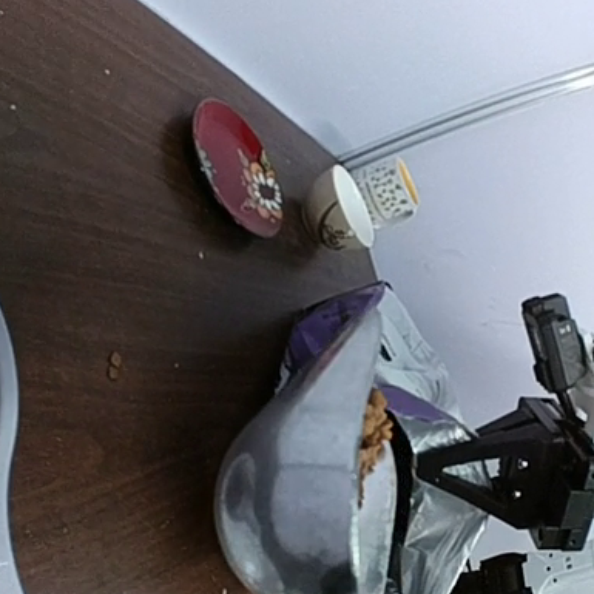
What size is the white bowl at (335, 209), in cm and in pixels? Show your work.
True span ≈ 10.1 cm
Opposite edges: (318, 178), (354, 249)
Apparent span = sqrt((354 - 318)^2 + (249 - 178)^2) = 80 px
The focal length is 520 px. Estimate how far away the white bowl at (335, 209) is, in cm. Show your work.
Distance from the camera = focal length * true span / apparent span = 520 * 10.1 / 80 = 65.7 cm
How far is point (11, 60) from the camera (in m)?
0.255
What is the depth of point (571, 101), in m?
0.863
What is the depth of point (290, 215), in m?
0.625
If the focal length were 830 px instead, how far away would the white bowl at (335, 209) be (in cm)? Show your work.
Distance from the camera = focal length * true span / apparent span = 830 * 10.1 / 80 = 104.8 cm
